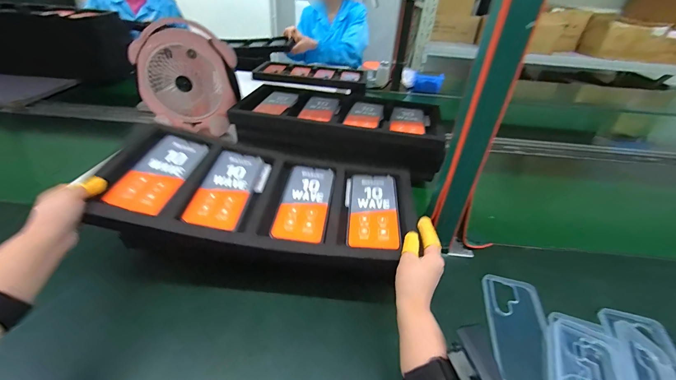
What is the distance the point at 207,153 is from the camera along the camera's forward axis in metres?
0.539

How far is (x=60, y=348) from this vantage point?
1.505ft

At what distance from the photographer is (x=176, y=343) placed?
17.04 inches

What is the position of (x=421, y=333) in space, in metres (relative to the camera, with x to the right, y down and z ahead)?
(0.096, 0.164, 0.346)

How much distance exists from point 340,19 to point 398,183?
1353 millimetres

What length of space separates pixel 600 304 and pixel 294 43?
1.532 metres

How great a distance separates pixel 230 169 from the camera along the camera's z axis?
52.3cm

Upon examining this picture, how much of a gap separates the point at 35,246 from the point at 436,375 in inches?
18.12

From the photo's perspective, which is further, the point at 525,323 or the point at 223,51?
the point at 223,51

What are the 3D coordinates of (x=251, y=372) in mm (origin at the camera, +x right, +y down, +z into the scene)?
(-111, 235, 390)

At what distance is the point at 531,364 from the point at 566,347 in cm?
6.0

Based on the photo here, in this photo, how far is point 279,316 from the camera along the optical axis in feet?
1.466

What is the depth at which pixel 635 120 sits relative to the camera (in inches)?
81.63

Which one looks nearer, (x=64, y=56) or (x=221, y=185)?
(x=221, y=185)

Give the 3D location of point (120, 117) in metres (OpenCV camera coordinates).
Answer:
(-0.717, -0.240, 0.998)

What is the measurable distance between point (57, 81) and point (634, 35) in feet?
10.104

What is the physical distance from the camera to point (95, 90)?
1220mm

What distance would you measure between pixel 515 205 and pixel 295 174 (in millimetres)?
613

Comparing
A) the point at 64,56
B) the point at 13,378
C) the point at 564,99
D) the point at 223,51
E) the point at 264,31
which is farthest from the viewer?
the point at 264,31

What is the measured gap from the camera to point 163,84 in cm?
81.7

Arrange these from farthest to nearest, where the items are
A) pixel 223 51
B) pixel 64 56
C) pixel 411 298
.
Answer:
pixel 64 56 → pixel 223 51 → pixel 411 298

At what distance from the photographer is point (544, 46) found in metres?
2.116

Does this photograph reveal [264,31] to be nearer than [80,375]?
No
